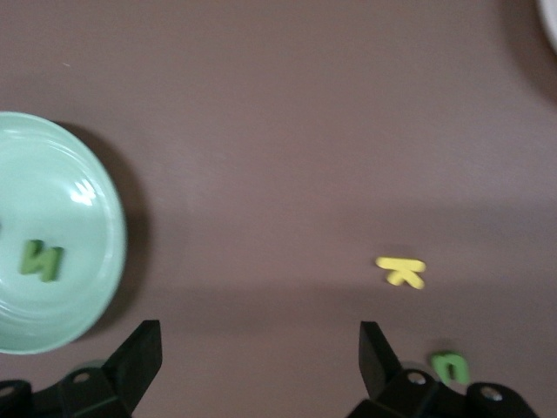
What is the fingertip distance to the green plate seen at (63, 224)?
0.224 metres.
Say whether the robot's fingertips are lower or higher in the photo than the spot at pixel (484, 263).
Lower.
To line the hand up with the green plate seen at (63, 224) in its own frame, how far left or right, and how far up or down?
0.178 metres left, then 0.041 metres up.
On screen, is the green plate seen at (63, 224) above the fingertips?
Yes.
